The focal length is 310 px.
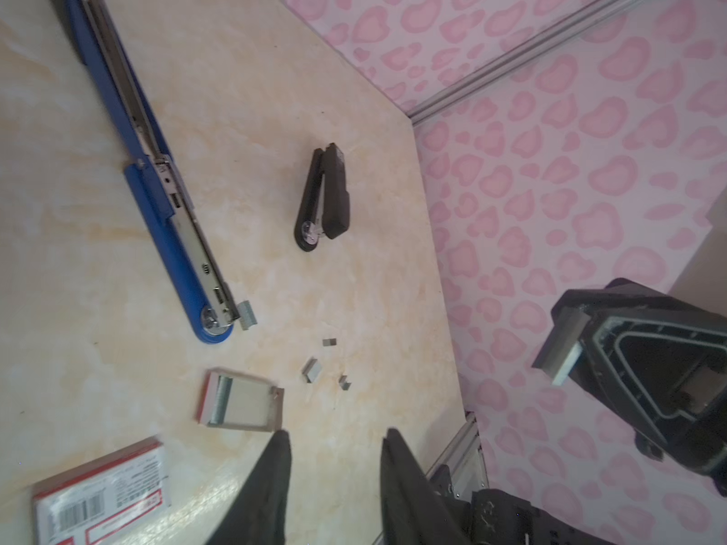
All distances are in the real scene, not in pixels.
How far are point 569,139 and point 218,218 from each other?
0.720 metres

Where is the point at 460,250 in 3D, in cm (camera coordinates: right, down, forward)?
(23.9, -5.3, 80.2)

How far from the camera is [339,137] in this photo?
50.0 centimetres

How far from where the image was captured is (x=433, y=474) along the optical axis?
21.62 inches

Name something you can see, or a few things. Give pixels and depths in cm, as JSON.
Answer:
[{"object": "closed black stapler", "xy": [325, 198], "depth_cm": 37.6}]

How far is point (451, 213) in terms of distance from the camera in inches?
32.02

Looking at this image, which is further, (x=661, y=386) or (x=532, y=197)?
(x=532, y=197)

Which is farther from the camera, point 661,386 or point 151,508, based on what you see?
point 151,508

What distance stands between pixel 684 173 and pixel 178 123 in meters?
0.804

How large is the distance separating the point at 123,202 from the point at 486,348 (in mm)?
766

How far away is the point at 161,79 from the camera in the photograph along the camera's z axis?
0.264 meters

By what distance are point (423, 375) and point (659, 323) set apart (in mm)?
467

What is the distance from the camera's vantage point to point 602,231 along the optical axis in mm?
655

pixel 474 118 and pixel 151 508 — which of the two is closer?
pixel 151 508

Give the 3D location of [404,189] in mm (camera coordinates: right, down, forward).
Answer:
(86, -171, 684)

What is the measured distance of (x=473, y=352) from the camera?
789mm

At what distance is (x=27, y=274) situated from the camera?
169mm

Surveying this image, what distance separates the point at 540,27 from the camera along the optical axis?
0.662 m
